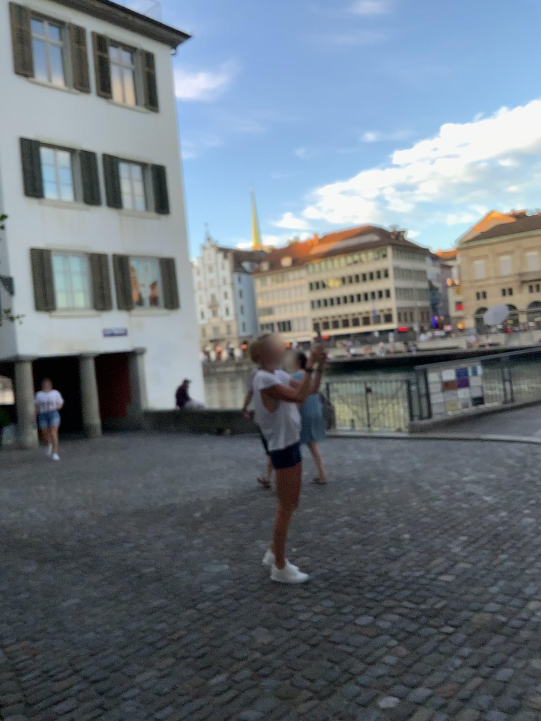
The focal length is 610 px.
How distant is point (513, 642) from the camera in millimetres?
2959

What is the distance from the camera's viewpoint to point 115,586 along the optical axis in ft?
13.8

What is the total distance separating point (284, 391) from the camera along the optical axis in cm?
384

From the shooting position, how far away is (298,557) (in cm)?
431

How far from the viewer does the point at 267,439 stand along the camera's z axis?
13.0ft

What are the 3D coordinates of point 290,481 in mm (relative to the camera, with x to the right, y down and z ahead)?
(136, 837, 3945)

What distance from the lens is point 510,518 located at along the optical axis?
4.98m

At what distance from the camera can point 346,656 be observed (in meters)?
2.94

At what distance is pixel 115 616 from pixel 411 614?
5.76 ft

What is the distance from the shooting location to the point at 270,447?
3961 mm

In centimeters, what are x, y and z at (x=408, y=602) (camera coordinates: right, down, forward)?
(80, 143, 348)

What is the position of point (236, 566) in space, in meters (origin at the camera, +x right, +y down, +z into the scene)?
(-0.23, 1.51, 4.30)

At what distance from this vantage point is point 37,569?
15.7ft

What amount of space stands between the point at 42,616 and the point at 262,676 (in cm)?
173
